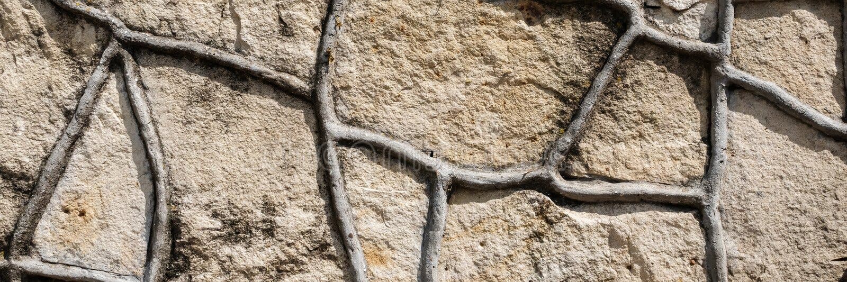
What depth does the camera see the point at <817, 31> at? A rough figure will do. Spell it out.

One hundred twenty-three centimetres

distance the point at <52, 78> and the point at <33, 70>
A rough figure will do. Spell it out.

Three centimetres

Kindly provide the distance between the tan colored stone @ <102, 194> and the point at <677, 21>. A rough figure will do. Spell it out.

Ninety-one centimetres

Depth to the point at <52, 78>, please. A rough figure will do. Spell it out.

One hundred twelve centimetres

What's the distance from my viewpoint to the point at <33, 70>? A rough figure will do. Spell it out.

One hundred twelve centimetres

